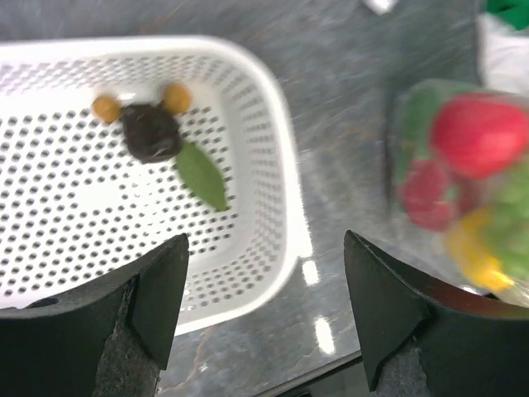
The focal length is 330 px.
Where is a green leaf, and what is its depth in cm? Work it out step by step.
Pixel: (199, 173)
Edges: (190, 189), (215, 164)
Apparent size = √((215 − 190)² + (189 − 164)²) = 35 px
Physical size ≈ 3.7 cm
Distance = focal length × physical size ÷ apparent size = 330 × 3.7 ÷ 35 = 34.9 cm
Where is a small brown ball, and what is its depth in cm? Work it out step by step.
Pixel: (177, 95)
Edges: (177, 83), (177, 113)
Apparent size = 113 − 83 = 30 px
Physical size ≈ 2.8 cm
Distance = focal length × physical size ÷ apparent size = 330 × 2.8 ÷ 30 = 30.8 cm
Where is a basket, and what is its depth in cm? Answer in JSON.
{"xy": [83, 210], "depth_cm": 32.0}
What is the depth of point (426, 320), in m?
0.071
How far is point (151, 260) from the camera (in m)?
0.107
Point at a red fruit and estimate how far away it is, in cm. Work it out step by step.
Pixel: (478, 136)
Edges: (460, 174), (495, 97)
Apparent size = √((495 − 460)² + (174 − 97)²) = 85 px
Physical size ≈ 6.9 cm
Distance = focal length × physical size ÷ apparent size = 330 × 6.9 ÷ 85 = 26.8 cm
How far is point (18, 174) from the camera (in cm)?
29.8
